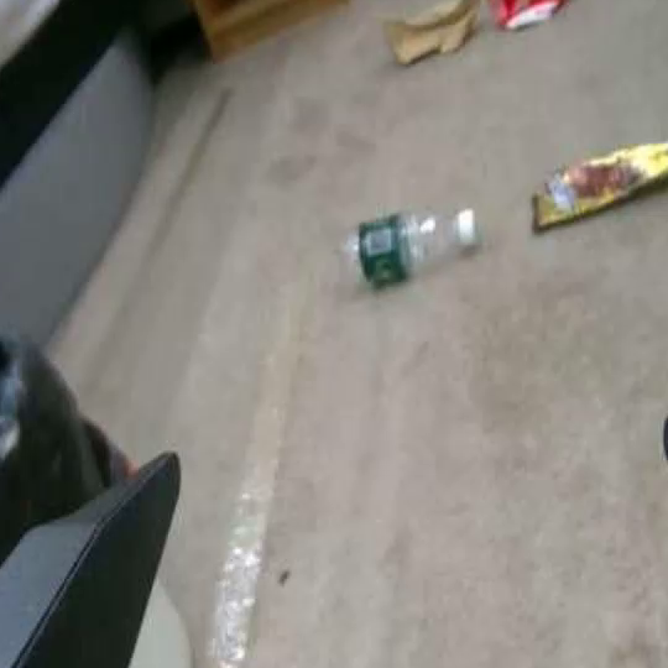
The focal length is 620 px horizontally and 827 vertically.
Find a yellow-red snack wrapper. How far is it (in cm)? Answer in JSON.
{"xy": [593, 184], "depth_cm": 74.5}
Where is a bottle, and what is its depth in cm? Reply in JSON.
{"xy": [390, 246], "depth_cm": 76.7}
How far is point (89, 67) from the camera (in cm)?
130.4
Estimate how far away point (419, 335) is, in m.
0.724
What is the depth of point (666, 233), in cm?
67.4
